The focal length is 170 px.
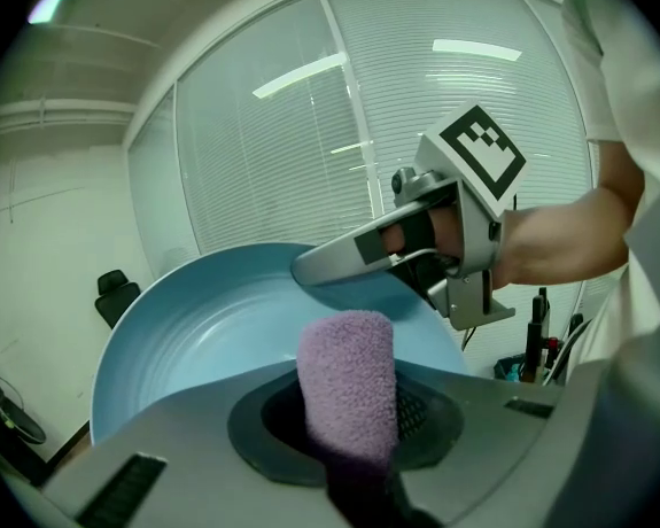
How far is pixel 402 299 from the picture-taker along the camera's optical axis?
0.133 meters

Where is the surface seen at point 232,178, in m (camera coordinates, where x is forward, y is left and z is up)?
(0.798, 0.509, 0.446)

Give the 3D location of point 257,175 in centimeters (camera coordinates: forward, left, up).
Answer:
(75.5, 34.7, 42.5)

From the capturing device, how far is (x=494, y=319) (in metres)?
0.100

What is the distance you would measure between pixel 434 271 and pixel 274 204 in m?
0.789

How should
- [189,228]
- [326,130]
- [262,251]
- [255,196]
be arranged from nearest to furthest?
[262,251]
[326,130]
[255,196]
[189,228]

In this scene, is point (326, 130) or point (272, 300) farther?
point (326, 130)

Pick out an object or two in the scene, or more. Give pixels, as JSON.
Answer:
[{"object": "rolled purple cloth", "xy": [346, 373]}]

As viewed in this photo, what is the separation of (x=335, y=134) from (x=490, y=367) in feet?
4.408

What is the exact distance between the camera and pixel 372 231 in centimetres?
10.5

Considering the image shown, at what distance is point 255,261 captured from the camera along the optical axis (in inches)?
5.34

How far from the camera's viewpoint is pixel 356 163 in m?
0.623

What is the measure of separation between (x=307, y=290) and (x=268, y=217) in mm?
763

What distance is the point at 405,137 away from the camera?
1.777ft

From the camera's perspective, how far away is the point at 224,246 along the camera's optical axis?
3.110 ft

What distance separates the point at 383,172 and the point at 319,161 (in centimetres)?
26.4

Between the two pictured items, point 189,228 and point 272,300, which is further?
point 189,228

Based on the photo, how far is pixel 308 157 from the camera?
2.193ft
